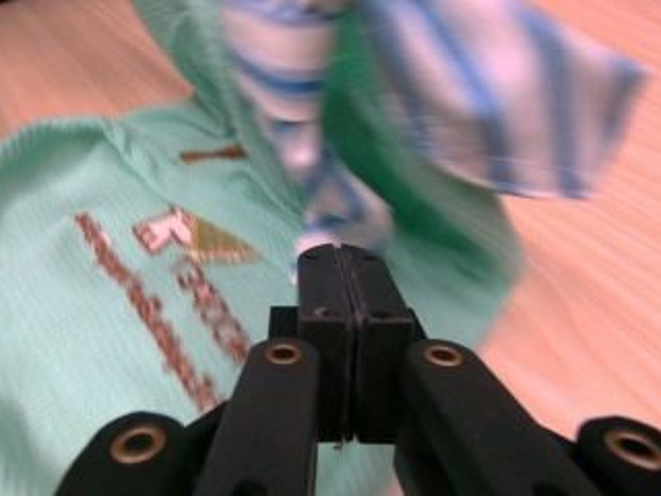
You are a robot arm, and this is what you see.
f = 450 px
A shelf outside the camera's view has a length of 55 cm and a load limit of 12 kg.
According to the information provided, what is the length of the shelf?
55 cm
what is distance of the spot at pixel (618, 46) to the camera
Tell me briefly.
Around 263 mm.
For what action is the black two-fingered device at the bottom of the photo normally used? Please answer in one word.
Gripping
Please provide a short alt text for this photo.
A black gripper is positioned above fabric items lying on a wood-grain surface.
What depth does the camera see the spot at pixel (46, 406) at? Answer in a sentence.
I'd estimate 123 mm.
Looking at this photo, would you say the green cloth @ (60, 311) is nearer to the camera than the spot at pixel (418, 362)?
Nope.
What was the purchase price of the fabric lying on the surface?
The price of the fabric cannot be determined from the photo.
